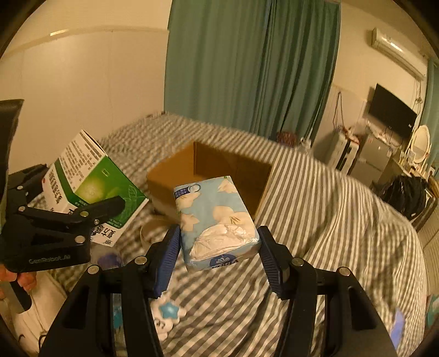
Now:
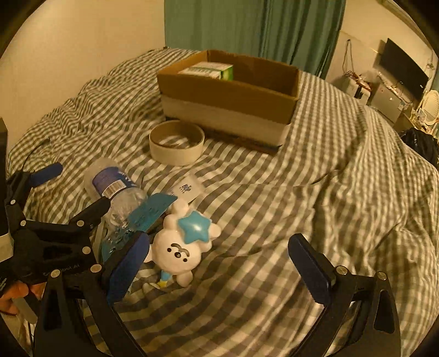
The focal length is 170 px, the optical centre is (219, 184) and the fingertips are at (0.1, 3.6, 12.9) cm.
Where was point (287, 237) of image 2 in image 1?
[233, 319]
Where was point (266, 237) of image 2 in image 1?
[218, 318]
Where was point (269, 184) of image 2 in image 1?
[229, 277]
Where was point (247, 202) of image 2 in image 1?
[208, 293]
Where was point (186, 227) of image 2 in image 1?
[163, 310]
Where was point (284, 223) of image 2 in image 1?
[233, 309]
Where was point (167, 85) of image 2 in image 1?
[154, 189]
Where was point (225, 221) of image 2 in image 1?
[190, 305]
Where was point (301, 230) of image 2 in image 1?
[245, 315]
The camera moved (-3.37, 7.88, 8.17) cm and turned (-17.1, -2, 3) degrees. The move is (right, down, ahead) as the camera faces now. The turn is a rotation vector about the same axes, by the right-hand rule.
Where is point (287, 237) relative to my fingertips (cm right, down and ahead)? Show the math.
Match in image 1: (233, 319)
Lens distortion: large, but it mostly cancels out here
With the camera's turn undone = (233, 319) rotated by (17.1, 2, -3) degrees = (241, 250)
Disparity in x = 241 − 287 = -46 px
Pixels from centre = 241 − 219 = 22 px
Depth = (focal length × move right − pixels from centre × move ahead) / disparity = (170 × (-3.37) − 22 × 8.17) / (-46) = (-572.9 − 179.74) / (-46) = -752.64 / (-46) = 16.4 cm
Right of the camera ≈ 7.2 cm
Down from the camera ≈ 5.7 cm
Offset = (right, down, depth) − fingertips = (7.2, 5.7, 16.4) − (0.1, 3.6, 12.9) = (7.1, 2.1, 3.5) cm
Between the fingers? no
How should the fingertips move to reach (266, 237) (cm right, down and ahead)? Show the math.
Match in image 1: (218, 318)
Lens distortion: large, but it mostly cancels out here
With the camera's turn undone = (218, 318) rotated by (17.1, 2, -3) degrees = (228, 250)
Disparity in x = 228 − 266 = -38 px
Pixels from centre = 228 − 219 = 9 px
Depth = (focal length × move right − pixels from centre × move ahead) / disparity = (170 × (-3.37) − 9 × 8.17) / (-38) = (-572.9 − 73.53) / (-38) = -646.43 / (-38) = 17.0 cm
Right of the camera ≈ 5.1 cm
Down from the camera ≈ 5.6 cm
Offset = (right, down, depth) − fingertips = (5.1, 5.6, 17.0) − (0.1, 3.6, 12.9) = (5.0, 2.0, 4.1) cm
Between the fingers? no
